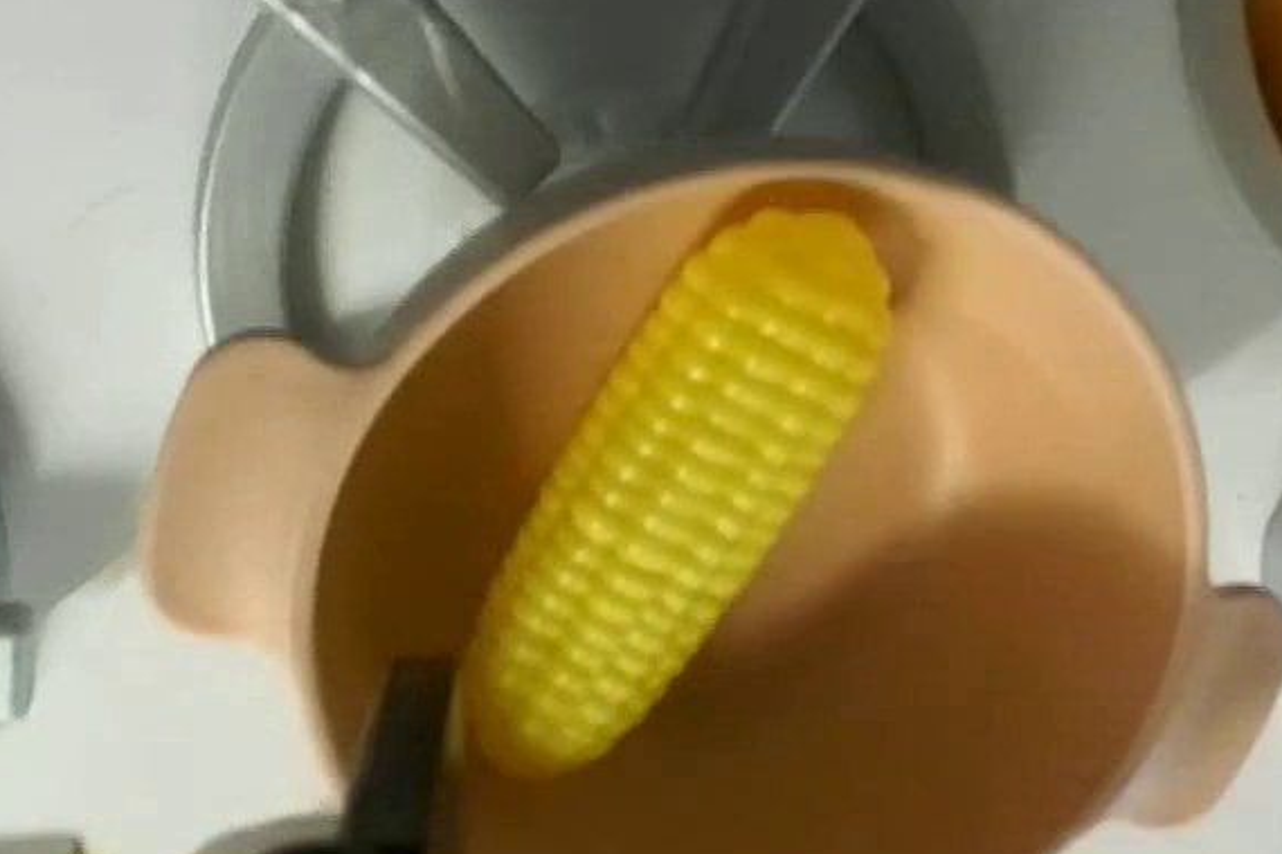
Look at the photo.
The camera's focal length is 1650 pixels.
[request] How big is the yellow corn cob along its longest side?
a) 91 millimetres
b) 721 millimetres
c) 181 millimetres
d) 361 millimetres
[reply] a) 91 millimetres
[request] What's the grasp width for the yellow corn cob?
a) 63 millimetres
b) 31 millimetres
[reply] b) 31 millimetres
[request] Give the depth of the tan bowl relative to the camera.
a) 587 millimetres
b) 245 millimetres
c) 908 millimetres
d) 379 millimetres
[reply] b) 245 millimetres
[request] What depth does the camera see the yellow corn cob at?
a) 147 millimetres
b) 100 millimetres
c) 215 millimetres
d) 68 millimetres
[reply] c) 215 millimetres
